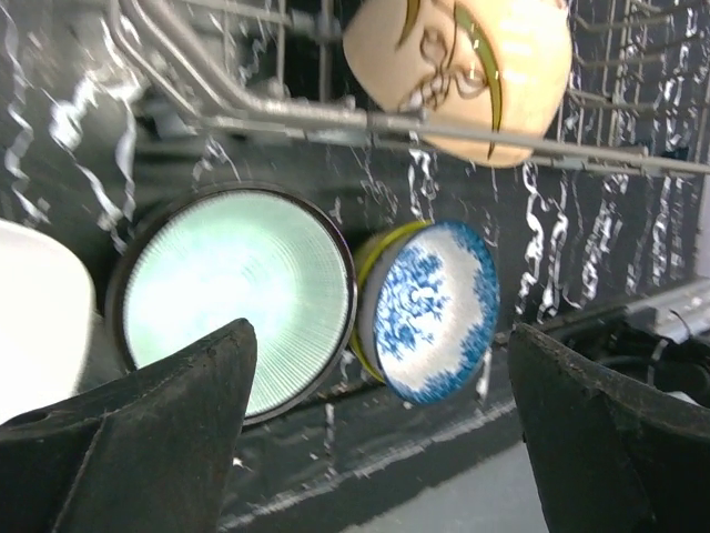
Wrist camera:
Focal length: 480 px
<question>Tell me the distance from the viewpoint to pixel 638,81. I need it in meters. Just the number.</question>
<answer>0.503</answer>
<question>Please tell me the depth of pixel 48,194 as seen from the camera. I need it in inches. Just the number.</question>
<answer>9.6</answer>
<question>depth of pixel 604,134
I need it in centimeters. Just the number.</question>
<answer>48.4</answer>
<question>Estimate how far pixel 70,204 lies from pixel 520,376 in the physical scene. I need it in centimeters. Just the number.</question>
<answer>23.2</answer>
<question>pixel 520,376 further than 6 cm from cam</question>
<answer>yes</answer>
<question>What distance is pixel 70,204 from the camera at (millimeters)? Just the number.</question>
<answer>250</answer>
